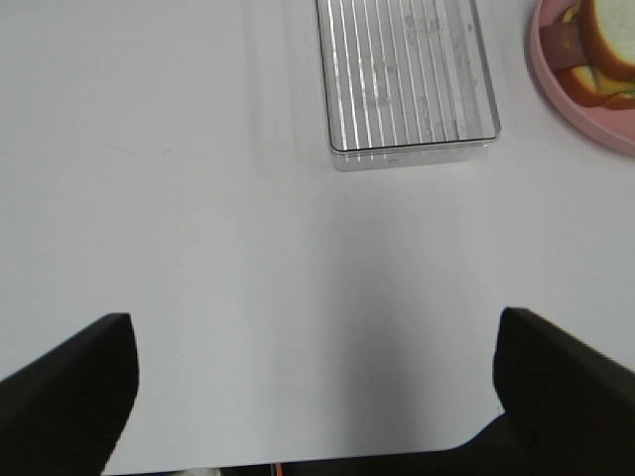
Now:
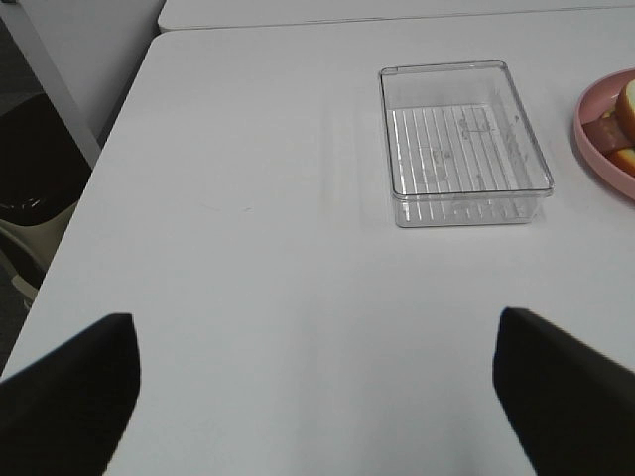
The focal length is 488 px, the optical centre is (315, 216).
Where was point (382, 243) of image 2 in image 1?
[319, 190]
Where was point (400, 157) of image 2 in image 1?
[337, 72]
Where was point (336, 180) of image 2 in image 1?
[265, 108]
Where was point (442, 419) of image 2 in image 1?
[377, 381]
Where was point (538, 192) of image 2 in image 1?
[484, 141]
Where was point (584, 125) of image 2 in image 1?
[542, 29]
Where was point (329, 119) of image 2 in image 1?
[251, 14]
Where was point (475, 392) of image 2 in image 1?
[408, 351]
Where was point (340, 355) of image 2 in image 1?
[281, 324]
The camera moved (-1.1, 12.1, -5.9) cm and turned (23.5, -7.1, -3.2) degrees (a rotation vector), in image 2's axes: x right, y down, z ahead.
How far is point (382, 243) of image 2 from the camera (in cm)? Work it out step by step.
Same point in image 1: (319, 190)
Lens distortion: small
Without the rotation = (319, 190) rotated by (-23.5, 7.1, 3.2) degrees = (379, 401)
Disparity in y = 401 − 243 = 158 px
Pixels from centre = 401 − 216 = 185 px
Depth = (focal length × move down − pixels from centre × move ahead) ÷ disparity = (488 × 12.1 − 185 × (-5.9)) ÷ 158 = (5904.8 − (-1091.5)) ÷ 158 = 6996.3 ÷ 158 = 44.3 cm
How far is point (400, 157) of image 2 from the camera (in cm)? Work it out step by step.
Same point in image 1: (337, 72)
Lens distortion: small
Without the rotation = (337, 72) rotated by (-23.5, 7.1, 3.2) degrees = (400, 279)
Disparity in y = 279 − 157 = 122 px
Pixels from centre = 279 − 216 = 63 px
Depth = (focal length × move down − pixels from centre × move ahead) ÷ disparity = (488 × 12.1 − 63 × (-5.9)) ÷ 122 = (5904.8 − (-371.7)) ÷ 122 = 6276.5 ÷ 122 = 51.4 cm
